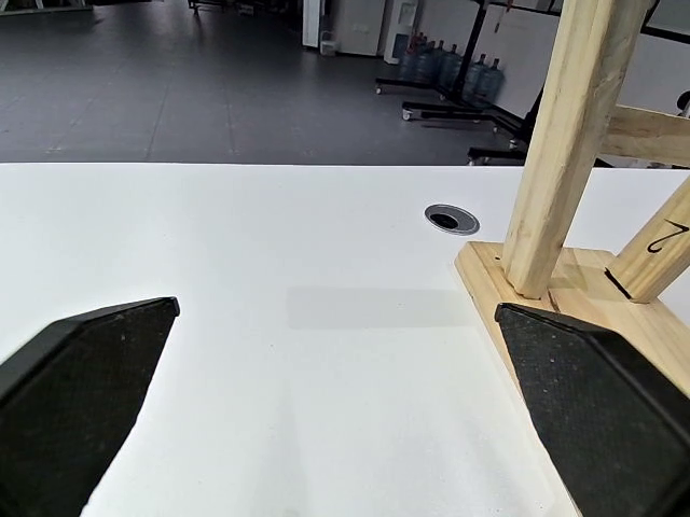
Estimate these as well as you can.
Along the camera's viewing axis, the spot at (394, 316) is 241 mm out.
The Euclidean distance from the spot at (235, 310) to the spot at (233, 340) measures 26 mm.
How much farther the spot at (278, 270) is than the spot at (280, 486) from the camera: 107 mm.
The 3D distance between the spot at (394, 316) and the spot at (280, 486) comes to 130 mm.
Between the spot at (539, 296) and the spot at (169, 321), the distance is 233 mm.
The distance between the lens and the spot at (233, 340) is 208 mm.
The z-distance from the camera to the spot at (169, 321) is 94 mm.
